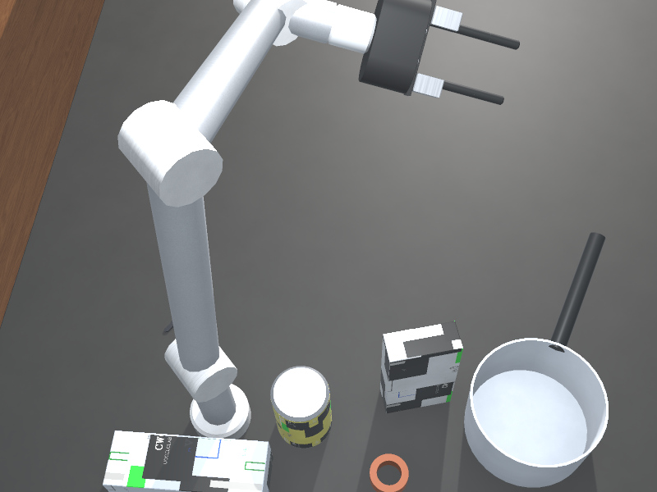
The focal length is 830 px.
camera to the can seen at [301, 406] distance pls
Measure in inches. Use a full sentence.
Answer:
The distance between the camera and the can seen at [301, 406] comes out to 40.4 inches.
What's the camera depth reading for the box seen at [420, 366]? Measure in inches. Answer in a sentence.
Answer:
As far as I can tell, the box seen at [420, 366] is 39.9 inches from the camera.
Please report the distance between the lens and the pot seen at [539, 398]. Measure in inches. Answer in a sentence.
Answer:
The pot seen at [539, 398] is at a depth of 44.6 inches.
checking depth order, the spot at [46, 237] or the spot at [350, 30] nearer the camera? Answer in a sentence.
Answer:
Between the spot at [46, 237] and the spot at [350, 30], the one more in the foreground is the spot at [350, 30].
